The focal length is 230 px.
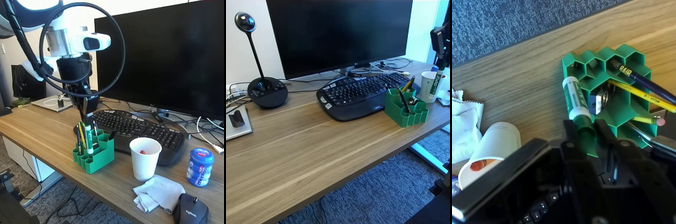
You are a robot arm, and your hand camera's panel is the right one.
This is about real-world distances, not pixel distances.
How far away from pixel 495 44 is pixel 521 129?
76.1 cm

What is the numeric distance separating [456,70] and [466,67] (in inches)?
0.65

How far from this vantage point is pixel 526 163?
4.17 inches

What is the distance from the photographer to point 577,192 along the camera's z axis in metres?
0.082

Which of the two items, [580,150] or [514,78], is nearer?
[580,150]

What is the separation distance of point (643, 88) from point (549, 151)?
200mm

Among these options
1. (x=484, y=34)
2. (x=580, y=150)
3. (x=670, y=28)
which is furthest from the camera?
(x=484, y=34)

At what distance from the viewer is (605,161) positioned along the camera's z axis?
0.141 meters

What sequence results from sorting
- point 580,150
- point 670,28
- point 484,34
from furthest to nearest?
point 484,34 → point 670,28 → point 580,150

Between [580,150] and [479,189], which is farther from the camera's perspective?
[580,150]

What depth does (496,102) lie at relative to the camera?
350 mm

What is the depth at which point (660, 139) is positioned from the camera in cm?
13.3

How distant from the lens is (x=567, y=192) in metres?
0.095

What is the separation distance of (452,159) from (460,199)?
0.339 metres

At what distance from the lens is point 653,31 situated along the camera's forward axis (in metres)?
0.322

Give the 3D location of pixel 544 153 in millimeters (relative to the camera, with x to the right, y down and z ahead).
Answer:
(-10, 21, 115)

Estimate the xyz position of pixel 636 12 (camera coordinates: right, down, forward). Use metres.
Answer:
(0.094, -0.131, 0.307)

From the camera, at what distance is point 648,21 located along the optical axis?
1.032ft

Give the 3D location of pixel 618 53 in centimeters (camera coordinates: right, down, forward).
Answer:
(6.8, -7.4, 29.4)

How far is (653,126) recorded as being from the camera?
0.990ft

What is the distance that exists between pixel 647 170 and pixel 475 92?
30.0 cm
